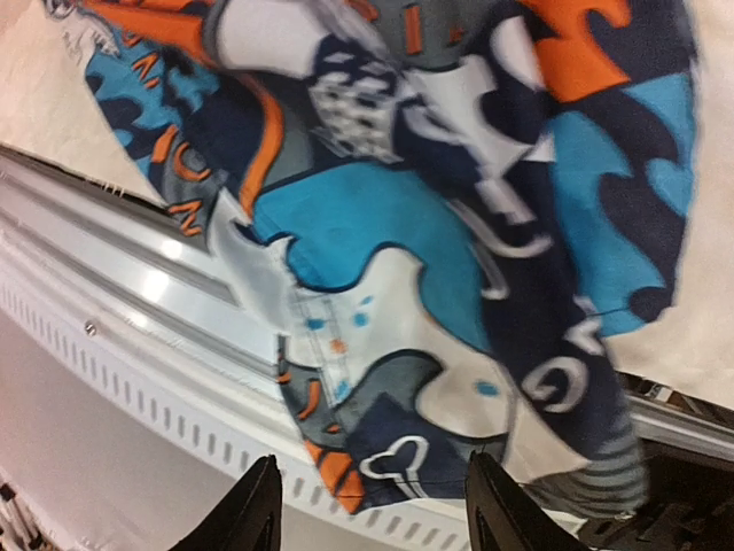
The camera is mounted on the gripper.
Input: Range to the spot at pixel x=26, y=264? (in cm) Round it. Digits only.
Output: 21
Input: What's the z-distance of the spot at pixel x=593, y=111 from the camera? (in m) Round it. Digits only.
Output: 0.09
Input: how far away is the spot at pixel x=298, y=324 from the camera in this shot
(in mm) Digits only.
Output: 145
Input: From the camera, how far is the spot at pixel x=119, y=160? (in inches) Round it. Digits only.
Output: 7
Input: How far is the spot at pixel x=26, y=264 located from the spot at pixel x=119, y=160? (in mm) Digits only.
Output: 135
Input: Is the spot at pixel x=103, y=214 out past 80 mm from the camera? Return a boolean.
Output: True
